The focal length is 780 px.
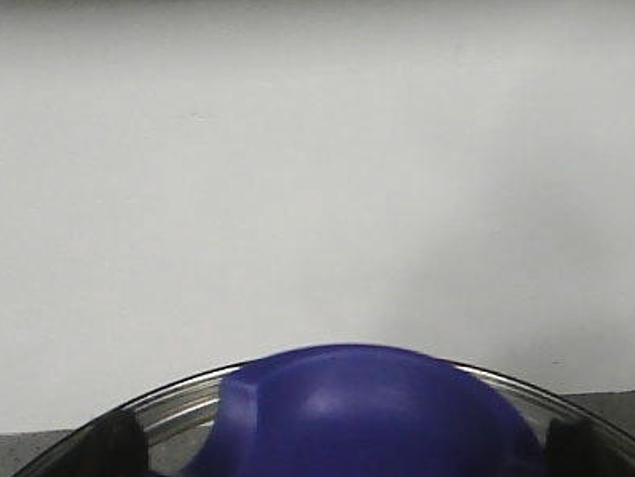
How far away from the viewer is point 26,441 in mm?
487

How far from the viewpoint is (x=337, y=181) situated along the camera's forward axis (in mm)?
407

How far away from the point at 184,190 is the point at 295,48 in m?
0.09

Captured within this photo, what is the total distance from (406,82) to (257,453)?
0.919 ft

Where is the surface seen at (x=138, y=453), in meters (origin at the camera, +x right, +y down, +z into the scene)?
(-0.023, 0.027, 0.101)

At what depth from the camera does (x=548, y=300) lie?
1.483 ft

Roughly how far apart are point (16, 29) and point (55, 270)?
130 mm

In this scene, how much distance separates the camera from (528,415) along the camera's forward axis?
0.18 metres

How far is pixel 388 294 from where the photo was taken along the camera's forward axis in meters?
0.45

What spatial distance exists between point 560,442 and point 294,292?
1.129ft

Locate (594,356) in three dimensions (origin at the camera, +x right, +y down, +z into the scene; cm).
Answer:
(16.9, 7.2, 47.5)

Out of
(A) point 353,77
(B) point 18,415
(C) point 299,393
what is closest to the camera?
(C) point 299,393

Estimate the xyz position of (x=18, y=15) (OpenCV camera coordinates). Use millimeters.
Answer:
(-133, -99, 360)

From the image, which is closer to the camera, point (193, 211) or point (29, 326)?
point (193, 211)

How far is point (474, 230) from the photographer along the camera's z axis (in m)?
0.43

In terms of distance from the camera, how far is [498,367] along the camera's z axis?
47.8cm

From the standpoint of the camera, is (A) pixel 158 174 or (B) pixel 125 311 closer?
(A) pixel 158 174

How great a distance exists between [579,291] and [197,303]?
8.63 inches

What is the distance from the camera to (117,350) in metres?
0.46

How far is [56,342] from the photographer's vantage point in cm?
45.7

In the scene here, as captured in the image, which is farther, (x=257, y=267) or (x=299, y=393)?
(x=257, y=267)

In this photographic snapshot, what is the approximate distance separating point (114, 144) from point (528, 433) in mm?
312

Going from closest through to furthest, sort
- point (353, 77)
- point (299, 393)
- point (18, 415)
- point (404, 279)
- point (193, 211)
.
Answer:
point (299, 393) < point (353, 77) < point (193, 211) < point (404, 279) < point (18, 415)
